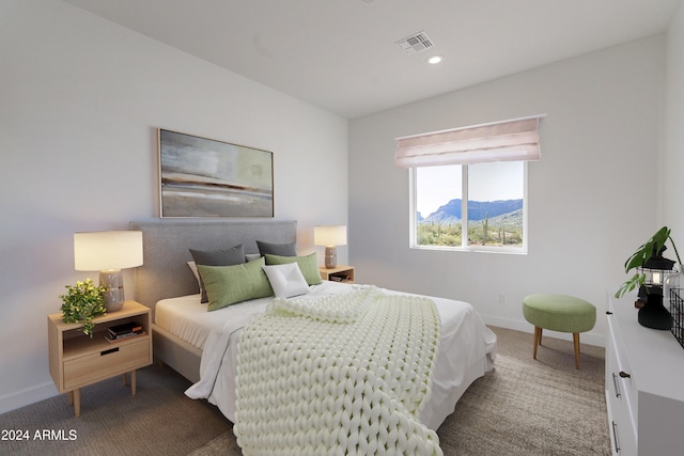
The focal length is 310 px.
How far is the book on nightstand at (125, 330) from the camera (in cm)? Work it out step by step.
Edges: (106, 335), (142, 326)
Actual span ≈ 26.0 cm
Apparent span = √((142 - 106)² + (335 - 326)²) = 37 px
Distance from the camera = focal length · actual span / apparent span = 310 · 26.0 / 37 = 217.8 cm
